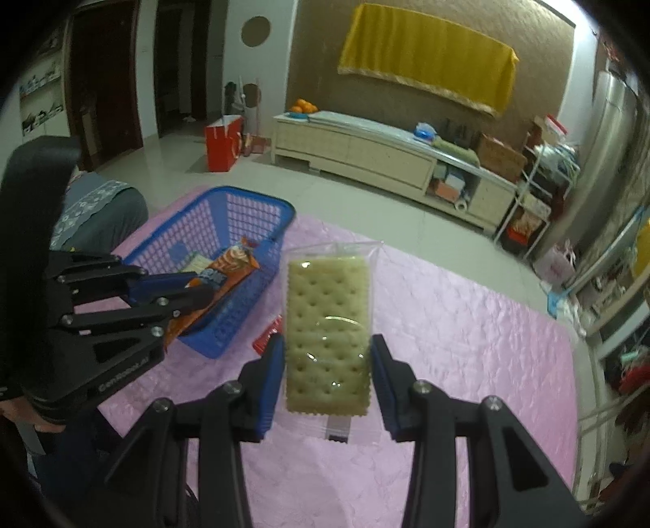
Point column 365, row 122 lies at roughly 145.4 centimeters from the camera.
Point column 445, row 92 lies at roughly 117.0 centimeters from the camera.
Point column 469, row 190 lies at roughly 138.6 centimeters from the camera.
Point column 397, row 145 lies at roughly 134.0 centimeters from the camera.
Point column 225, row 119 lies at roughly 145.8 centimeters from the camera.
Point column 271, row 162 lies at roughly 173.5 centimeters from the camera.
